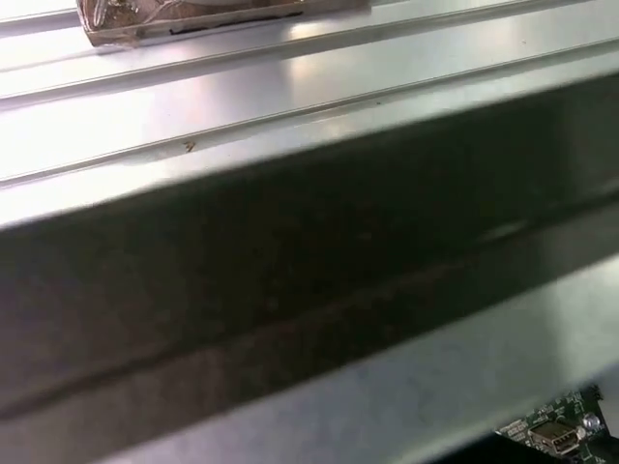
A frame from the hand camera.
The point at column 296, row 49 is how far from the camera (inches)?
8.5
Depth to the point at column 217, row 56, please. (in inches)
8.1
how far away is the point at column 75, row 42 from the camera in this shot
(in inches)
7.5
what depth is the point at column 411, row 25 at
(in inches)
9.1
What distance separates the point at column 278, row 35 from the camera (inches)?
8.5
